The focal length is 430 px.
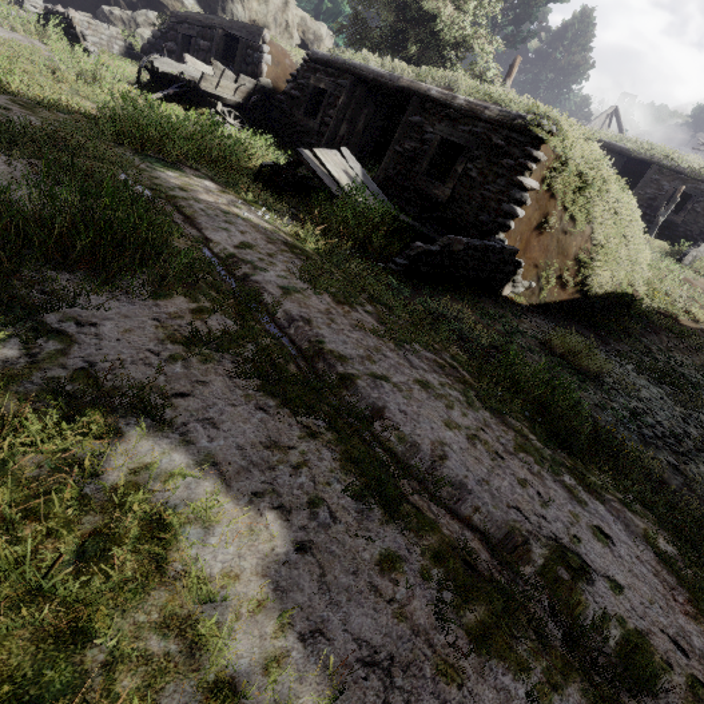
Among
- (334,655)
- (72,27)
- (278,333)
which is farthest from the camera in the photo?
(72,27)

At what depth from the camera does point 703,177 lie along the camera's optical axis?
17.3 meters

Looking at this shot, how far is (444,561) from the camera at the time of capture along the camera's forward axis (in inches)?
89.5

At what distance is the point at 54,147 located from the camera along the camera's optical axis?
4554 millimetres

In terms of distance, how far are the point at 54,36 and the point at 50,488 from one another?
1399 cm

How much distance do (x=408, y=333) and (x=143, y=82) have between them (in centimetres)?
1241

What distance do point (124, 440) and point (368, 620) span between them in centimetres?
140

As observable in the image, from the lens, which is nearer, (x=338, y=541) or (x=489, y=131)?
(x=338, y=541)

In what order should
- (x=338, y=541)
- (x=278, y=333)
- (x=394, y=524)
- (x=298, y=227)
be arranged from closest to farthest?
(x=338, y=541)
(x=394, y=524)
(x=278, y=333)
(x=298, y=227)

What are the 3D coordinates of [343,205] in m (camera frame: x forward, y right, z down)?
(7.12, -0.14, -2.45)

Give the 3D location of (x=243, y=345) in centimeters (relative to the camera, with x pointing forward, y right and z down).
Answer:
(318, -81, -5)

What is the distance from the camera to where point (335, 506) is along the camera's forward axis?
89.3 inches

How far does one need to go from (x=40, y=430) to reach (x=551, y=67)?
6324 centimetres

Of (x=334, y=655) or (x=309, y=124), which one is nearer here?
(x=334, y=655)

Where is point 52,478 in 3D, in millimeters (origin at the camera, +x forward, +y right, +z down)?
(1730, -1216, 515)

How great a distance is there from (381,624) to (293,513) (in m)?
0.62

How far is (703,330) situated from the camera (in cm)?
1104

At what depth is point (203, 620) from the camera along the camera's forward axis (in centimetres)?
154

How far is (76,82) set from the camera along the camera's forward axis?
25.8ft

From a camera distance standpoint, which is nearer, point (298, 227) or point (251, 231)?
point (251, 231)

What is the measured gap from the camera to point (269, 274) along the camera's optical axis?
4480 mm

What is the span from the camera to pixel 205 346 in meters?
2.99

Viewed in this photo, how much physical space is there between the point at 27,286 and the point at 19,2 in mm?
20789
